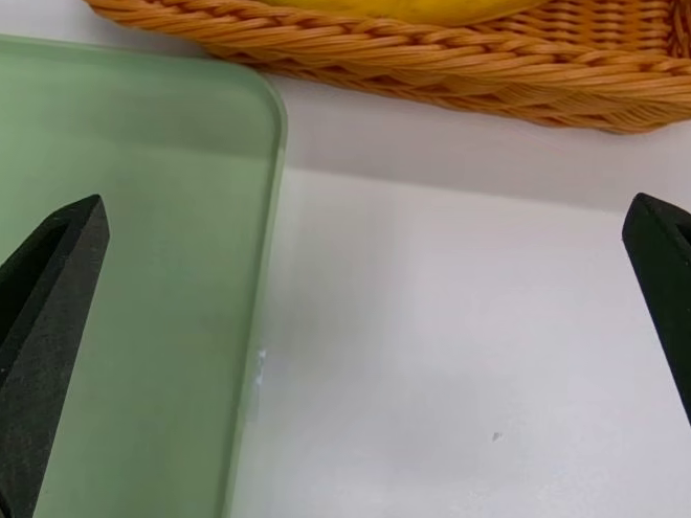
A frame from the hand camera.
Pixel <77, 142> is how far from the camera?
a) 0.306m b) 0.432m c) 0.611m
a
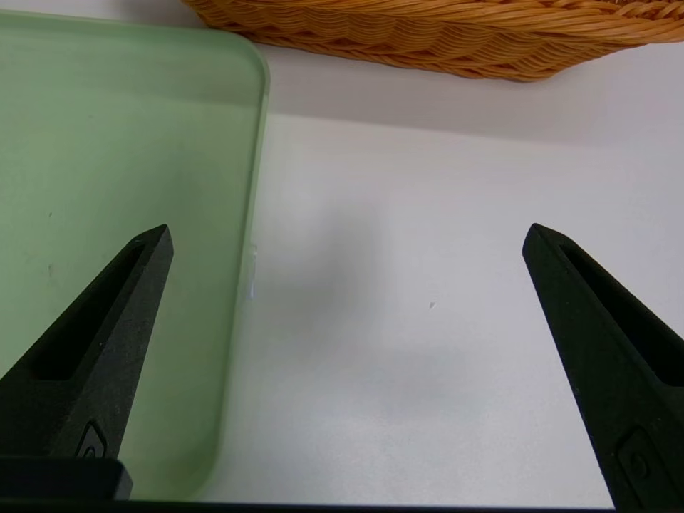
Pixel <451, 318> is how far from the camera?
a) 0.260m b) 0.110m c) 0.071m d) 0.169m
a
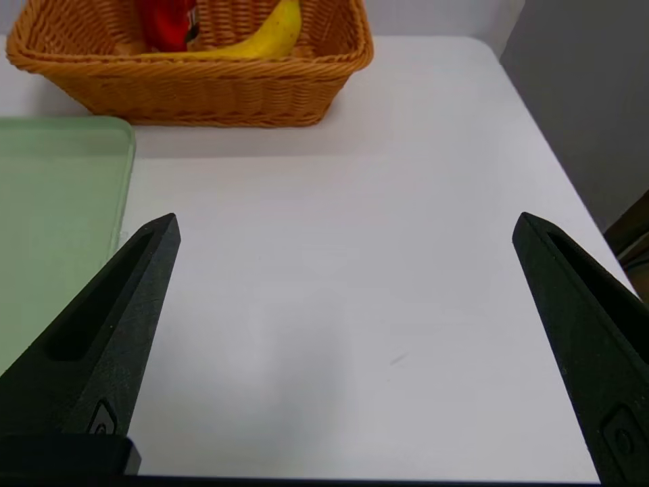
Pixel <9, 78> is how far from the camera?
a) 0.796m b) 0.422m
b
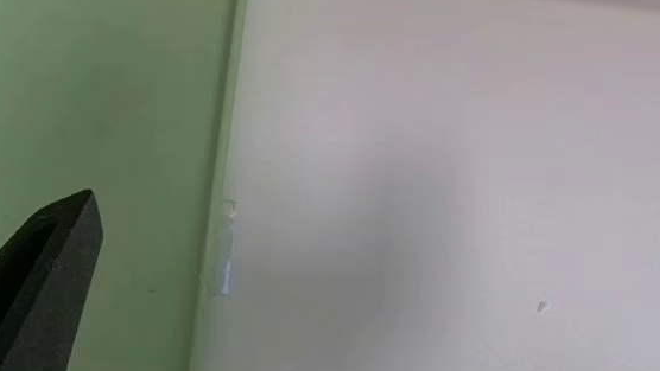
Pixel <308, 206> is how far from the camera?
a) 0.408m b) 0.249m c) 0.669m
b
